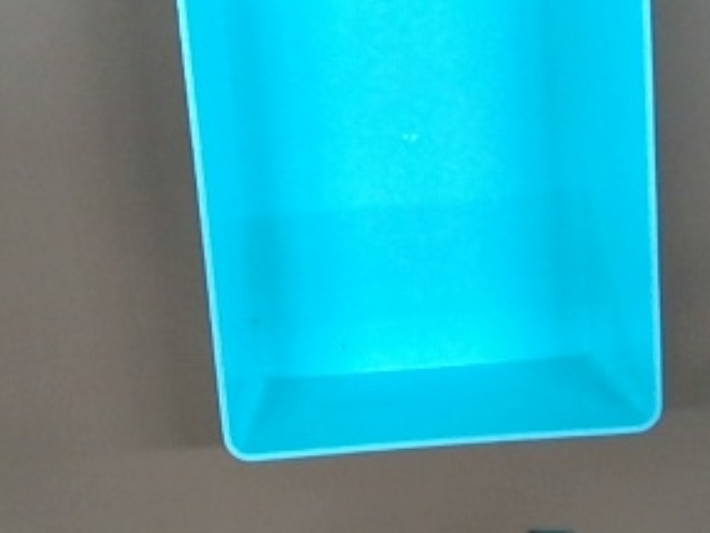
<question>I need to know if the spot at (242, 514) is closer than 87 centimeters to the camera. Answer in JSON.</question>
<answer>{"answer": true}</answer>
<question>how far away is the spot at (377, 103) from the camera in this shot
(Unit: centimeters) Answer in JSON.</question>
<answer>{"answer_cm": 60.7}</answer>
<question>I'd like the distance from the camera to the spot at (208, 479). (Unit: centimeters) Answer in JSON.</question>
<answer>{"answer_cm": 66.2}</answer>
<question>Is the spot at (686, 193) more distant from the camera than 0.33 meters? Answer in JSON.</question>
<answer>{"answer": true}</answer>
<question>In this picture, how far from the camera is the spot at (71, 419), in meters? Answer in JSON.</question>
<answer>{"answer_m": 0.650}</answer>
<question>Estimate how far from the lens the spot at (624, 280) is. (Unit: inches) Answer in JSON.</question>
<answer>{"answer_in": 22.5}</answer>
